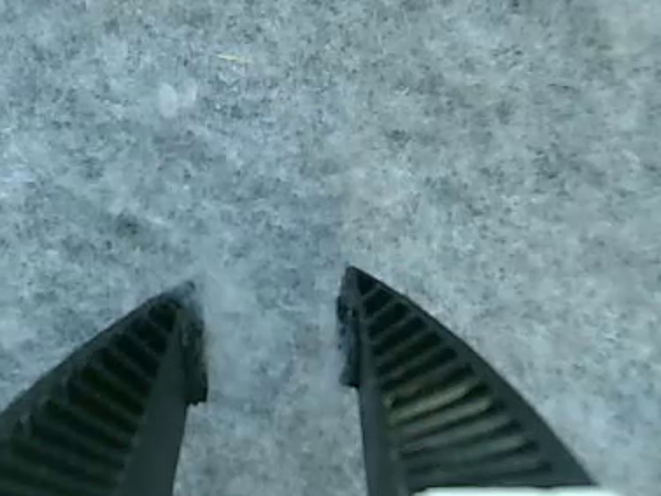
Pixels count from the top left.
> Does the camera see the point at x=447, y=347 at a greater distance than the point at x=647, y=495?
no
> How much distance separates the camera from the point at x=279, y=218 in metres?
0.131
> Is it more than 0.2 m from the camera to the point at x=81, y=274?
no
> The point at x=88, y=102 is how far from the camera in metres?
0.128
